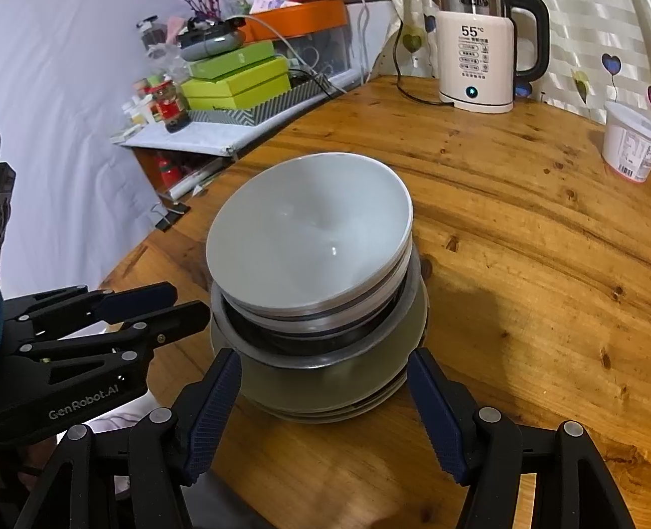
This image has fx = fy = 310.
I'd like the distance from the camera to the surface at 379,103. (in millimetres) around 510 mm
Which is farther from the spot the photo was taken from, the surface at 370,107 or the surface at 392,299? the surface at 370,107
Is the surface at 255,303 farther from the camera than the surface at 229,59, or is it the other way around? the surface at 229,59
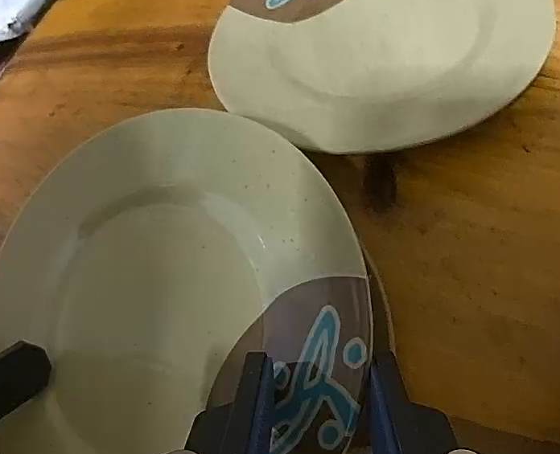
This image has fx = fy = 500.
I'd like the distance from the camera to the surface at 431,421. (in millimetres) around 89 mm
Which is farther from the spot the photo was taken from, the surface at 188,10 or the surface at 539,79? the surface at 188,10
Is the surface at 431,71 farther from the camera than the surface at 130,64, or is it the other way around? the surface at 130,64
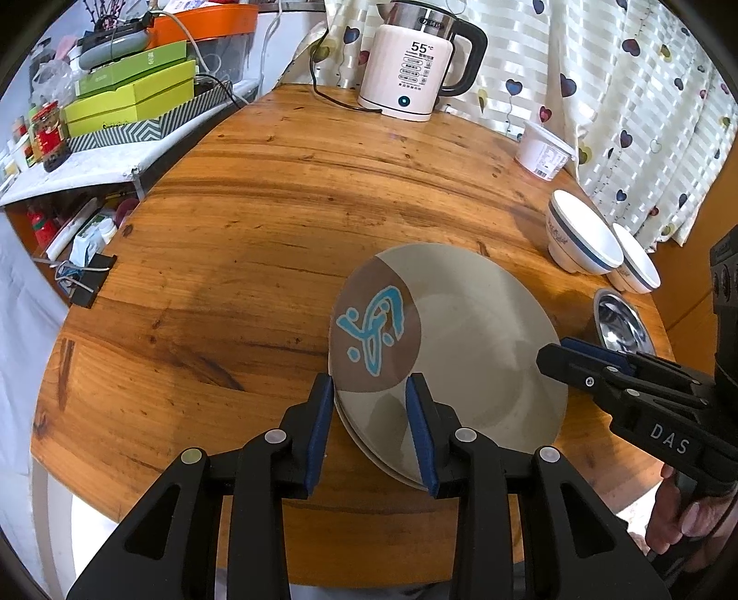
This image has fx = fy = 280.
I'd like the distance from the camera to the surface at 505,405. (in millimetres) around 142 mm
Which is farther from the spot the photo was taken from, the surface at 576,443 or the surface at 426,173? the surface at 426,173
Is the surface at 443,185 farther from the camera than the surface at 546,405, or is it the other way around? the surface at 443,185
